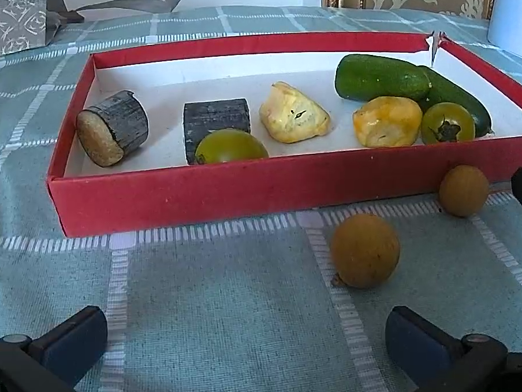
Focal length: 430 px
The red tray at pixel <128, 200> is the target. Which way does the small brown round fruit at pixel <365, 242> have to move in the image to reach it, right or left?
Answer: left
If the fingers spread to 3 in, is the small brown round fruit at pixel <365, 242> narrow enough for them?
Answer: yes
